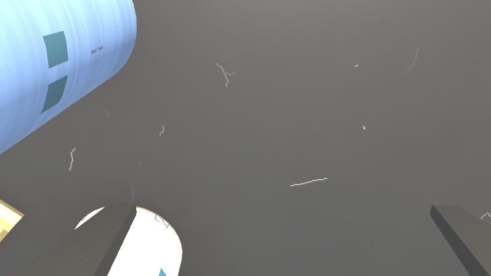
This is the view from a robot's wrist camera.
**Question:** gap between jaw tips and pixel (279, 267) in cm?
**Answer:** Pixel (279, 267) is 8.9 centimetres away.

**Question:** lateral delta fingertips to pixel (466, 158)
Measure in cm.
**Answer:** Looks like 8.8 centimetres right.

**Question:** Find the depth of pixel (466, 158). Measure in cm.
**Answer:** 16.2 centimetres, roughly.

